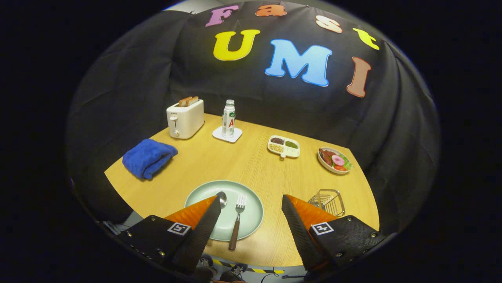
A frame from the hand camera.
(1) Is the coaster located at (237, 132) farther from or closer to the camera than the blue cloth located at (154, 153)? State which.
[A] farther
[B] closer
Solution: A
(2) To put the blue cloth located at (154, 153) at the pale green plate located at (251, 216), which way in the frame must it move? Select up or down.
[A] down
[B] up
Solution: A
(3) With fingers that open to 0.3 meters, is the divided snack tray located at (277, 146) too wide for the gripper to close around it?
[A] No
[B] Yes
Solution: A
(4) compared to the white toaster located at (178, 120), is the pale green plate located at (251, 216) closer to or farther from the camera?
[A] closer
[B] farther
Solution: A
(5) camera-relative depth of the divided snack tray located at (277, 146) versus the pale green plate located at (251, 216): closer or farther?
[A] farther
[B] closer
Solution: A
